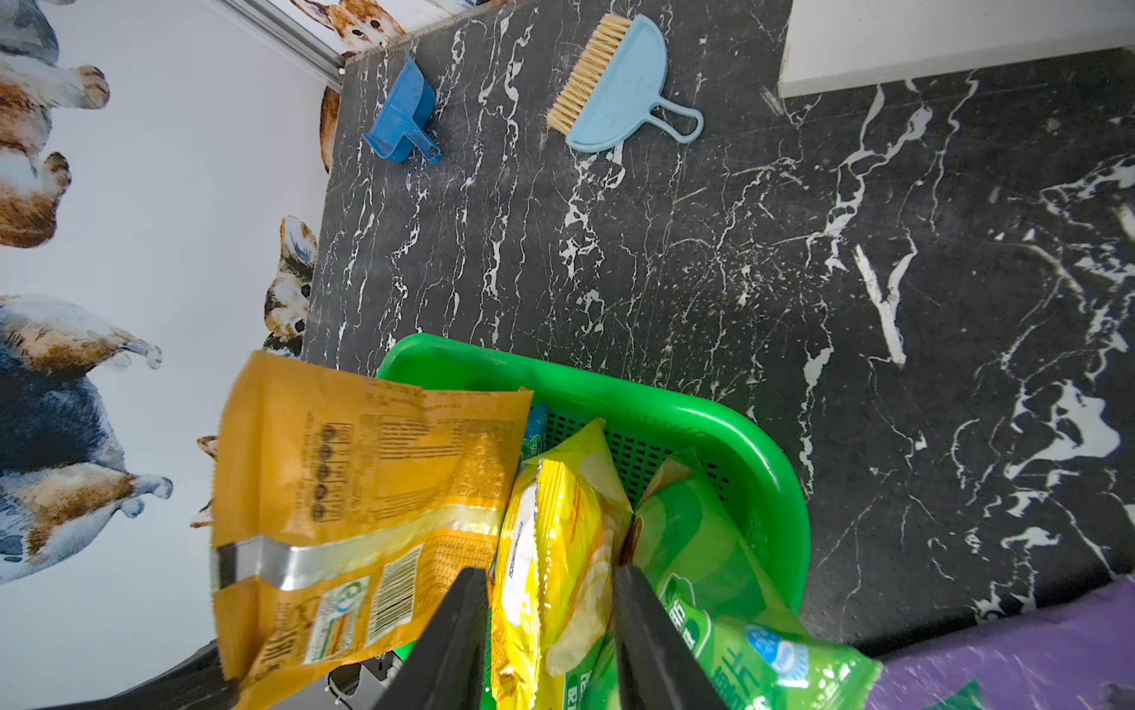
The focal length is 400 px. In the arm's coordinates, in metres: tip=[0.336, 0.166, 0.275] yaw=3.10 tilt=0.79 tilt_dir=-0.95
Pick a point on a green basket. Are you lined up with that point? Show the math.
Green basket: at (746, 464)
Where the gripper would land if it went straight down: (725, 470)
Offset right in the image ≈ 0.024 m
Offset up in the image ≈ 0.013 m
Image right, in the arm's axes = (cos(yaw), sin(yaw)) = (cos(3.10), sin(3.10)) = (-0.999, 0.042)
Image up, in the arm's axes = (-sin(yaw), cos(yaw)) = (-0.042, -0.999)
Move = offset right × image right + offset up × image up = 0.024 × (-0.999, 0.042) + 0.013 × (-0.042, -0.999) = (-0.025, -0.012) m
Goal = tip + move = (0.336, 0.166) + (-0.025, -0.012) = (0.311, 0.154) m
Length of the move = √((-0.025)² + (-0.012)²) = 0.028 m
Lined up (within 0.02 m)? 0.028 ≥ 0.02, so no
